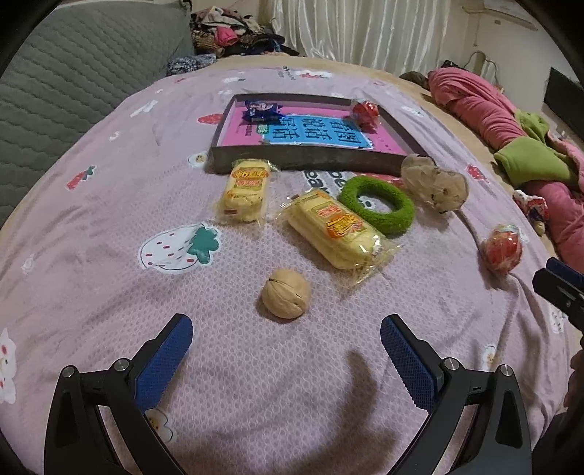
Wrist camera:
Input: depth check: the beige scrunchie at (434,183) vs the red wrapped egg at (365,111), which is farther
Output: The red wrapped egg
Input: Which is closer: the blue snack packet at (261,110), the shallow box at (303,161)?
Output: The shallow box
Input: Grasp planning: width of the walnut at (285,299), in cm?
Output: 3.2 centimetres
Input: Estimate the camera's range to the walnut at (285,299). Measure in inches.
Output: 5.5 inches
